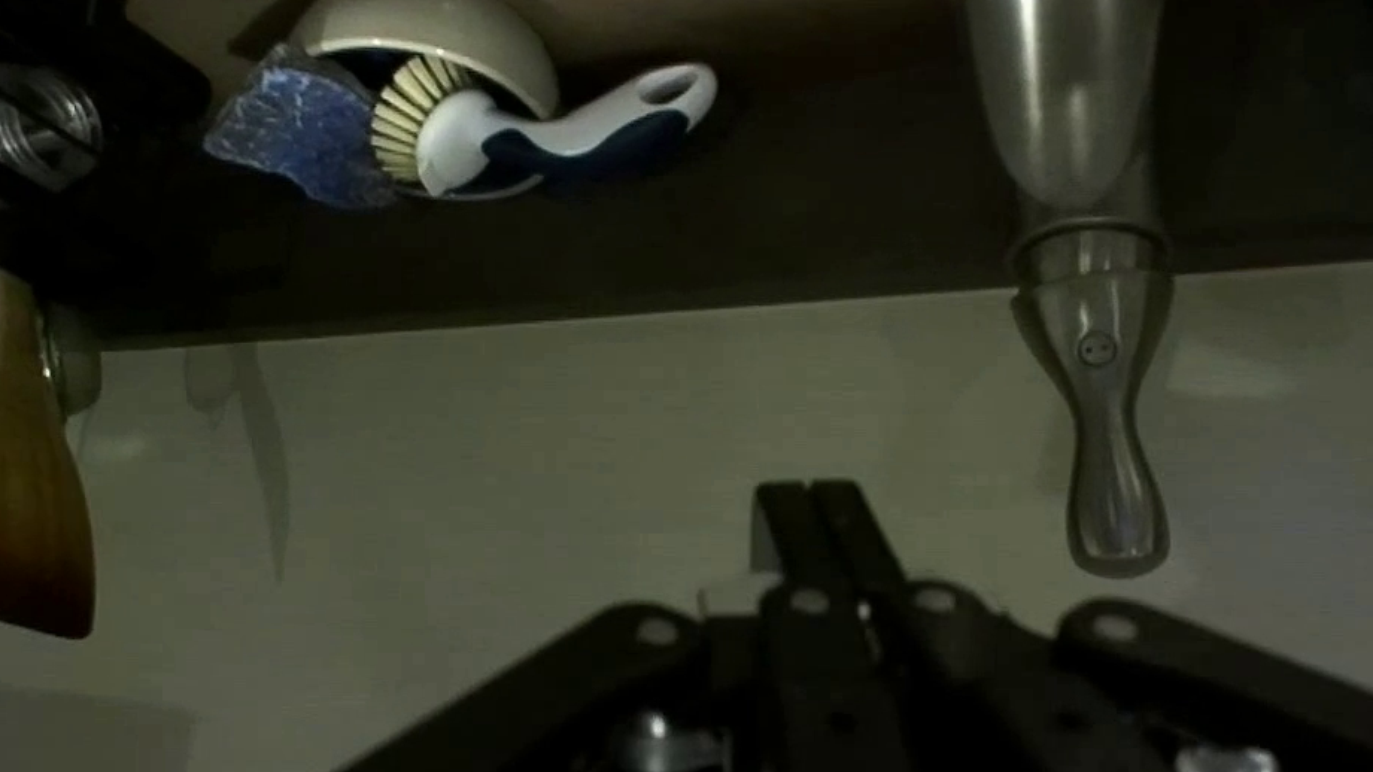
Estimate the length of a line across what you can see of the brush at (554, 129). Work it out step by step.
Physical span: about 14.2 cm
Edges: (370, 124), (686, 134)
Apparent span = sqrt((686 - 370)^2 + (134 - 124)^2) = 316 px
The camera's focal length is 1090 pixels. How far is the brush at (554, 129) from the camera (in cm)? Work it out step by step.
Depth = focal length * physical span / apparent span = 1090 * 14.2 / 316 = 49.0 cm
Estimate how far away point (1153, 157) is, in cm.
35.6
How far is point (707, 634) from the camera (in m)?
0.129
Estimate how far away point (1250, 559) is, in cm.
40.5
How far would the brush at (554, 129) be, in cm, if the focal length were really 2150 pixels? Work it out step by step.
Depth = focal length * physical span / apparent span = 2150 * 14.2 / 316 = 96.6 cm
